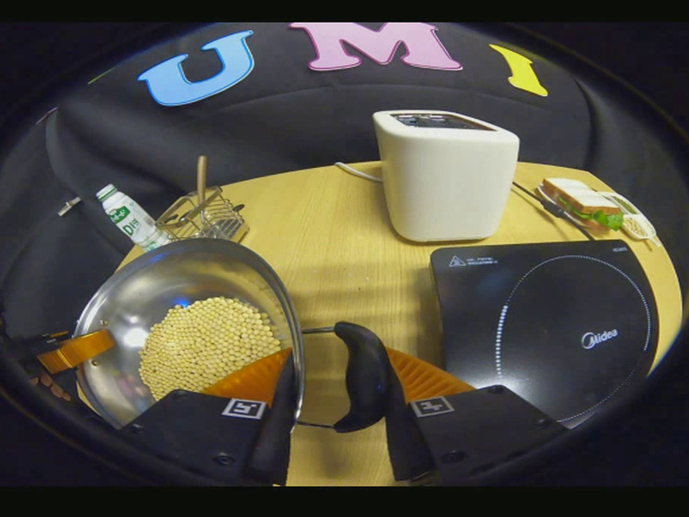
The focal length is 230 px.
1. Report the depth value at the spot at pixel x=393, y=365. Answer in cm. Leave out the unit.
10.6
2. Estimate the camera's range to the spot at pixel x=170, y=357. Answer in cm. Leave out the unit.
15.6
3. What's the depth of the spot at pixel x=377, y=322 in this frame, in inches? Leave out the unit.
8.0
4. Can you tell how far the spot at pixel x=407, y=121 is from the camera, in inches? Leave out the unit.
9.4
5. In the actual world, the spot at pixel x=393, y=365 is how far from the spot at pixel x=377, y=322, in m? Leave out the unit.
0.098
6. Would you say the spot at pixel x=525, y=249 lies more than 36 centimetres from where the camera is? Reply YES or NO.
NO.
